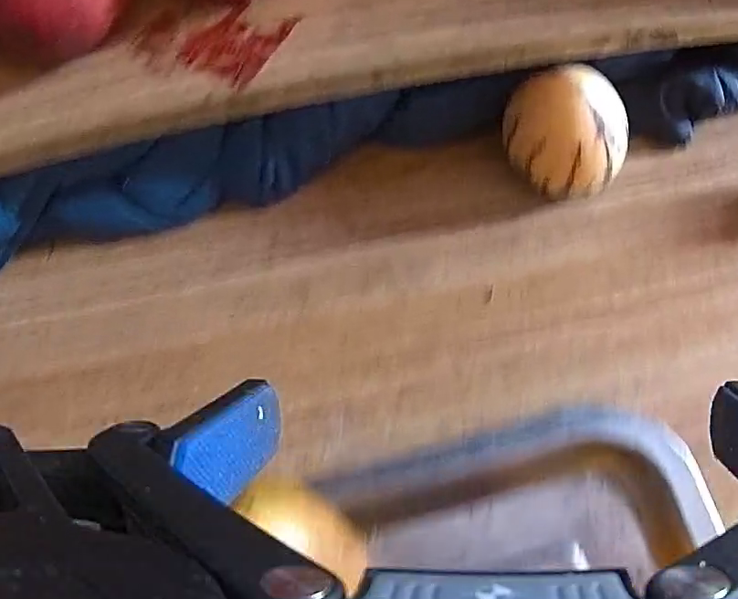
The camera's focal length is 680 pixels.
Input: Tell me if the spot at pixel (110, 12) is beyond 0.1 meters from the camera. Write 1 for yes and 0 for no.
Output: 1
Input: Is the gap between the camera and the spot at pixel (254, 553) smaller than 0.2 meters? Write 1 for yes and 0 for no.
Output: 1
Input: When you look at this picture and think about how far things are from the camera, which would you say is nearer, the spot at pixel (181, 110) or the spot at pixel (289, 152)?
Output: The spot at pixel (181, 110)
Input: Depth to the spot at pixel (603, 381), please.
Output: 0.233 meters
Input: I'm trying to figure out if the spot at pixel (199, 528) or the spot at pixel (477, 478) is closer to the camera. Which?
Output: The spot at pixel (199, 528)
